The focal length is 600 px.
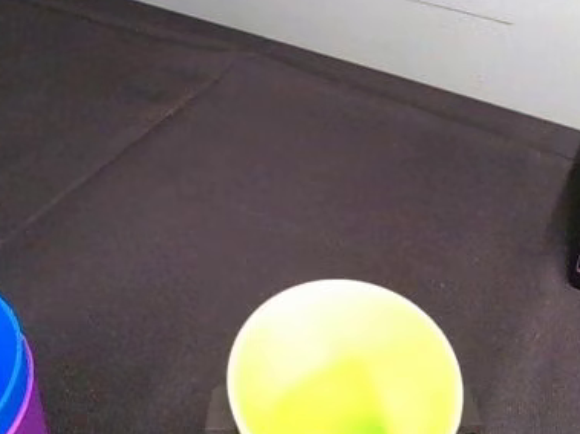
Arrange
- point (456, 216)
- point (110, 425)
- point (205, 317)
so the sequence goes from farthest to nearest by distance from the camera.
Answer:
point (456, 216), point (205, 317), point (110, 425)

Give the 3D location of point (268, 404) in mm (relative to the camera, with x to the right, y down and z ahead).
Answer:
(-7, 57, 184)

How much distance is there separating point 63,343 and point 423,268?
6.78 inches

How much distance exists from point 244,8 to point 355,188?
53.3 centimetres

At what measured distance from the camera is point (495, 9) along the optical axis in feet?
2.072

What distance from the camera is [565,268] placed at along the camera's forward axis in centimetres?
30.5

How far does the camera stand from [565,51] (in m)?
0.618

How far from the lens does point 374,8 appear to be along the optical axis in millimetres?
704

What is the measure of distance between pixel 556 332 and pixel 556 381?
1.09 inches

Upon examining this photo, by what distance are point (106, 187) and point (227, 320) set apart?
11.9 cm

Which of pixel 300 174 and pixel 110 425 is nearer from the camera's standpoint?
pixel 110 425

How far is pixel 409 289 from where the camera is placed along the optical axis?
29.1 cm

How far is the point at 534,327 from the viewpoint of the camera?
27.6 cm

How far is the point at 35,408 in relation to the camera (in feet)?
0.524

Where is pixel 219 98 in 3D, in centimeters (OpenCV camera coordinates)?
(-4.8, -8.1, 41.4)

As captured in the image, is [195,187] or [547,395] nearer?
[547,395]

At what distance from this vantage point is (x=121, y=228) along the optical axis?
1.039ft

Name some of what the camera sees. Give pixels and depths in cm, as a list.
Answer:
- yellow-green cup (345, 375): 18.8 cm
